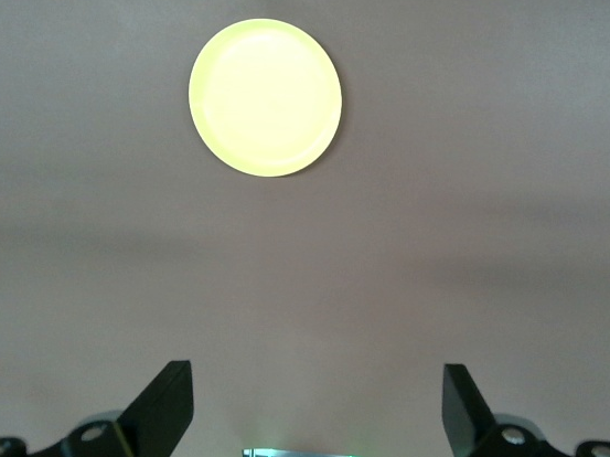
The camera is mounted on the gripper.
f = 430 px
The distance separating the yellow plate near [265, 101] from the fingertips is 429mm.
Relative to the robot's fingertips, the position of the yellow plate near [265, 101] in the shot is higher.
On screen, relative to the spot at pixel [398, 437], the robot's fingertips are higher.
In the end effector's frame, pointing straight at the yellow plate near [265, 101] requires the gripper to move up.
